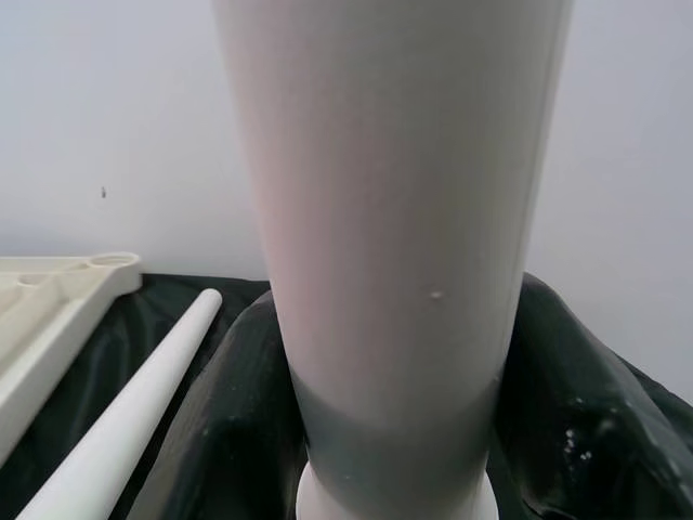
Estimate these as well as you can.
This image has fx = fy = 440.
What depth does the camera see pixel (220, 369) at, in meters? 0.060 meters
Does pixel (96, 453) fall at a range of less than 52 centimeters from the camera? yes
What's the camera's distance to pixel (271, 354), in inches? 2.4 inches
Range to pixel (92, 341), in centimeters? 40.1 centimeters
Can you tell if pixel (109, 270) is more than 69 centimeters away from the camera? no
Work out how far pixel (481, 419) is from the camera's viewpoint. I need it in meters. 0.066 meters
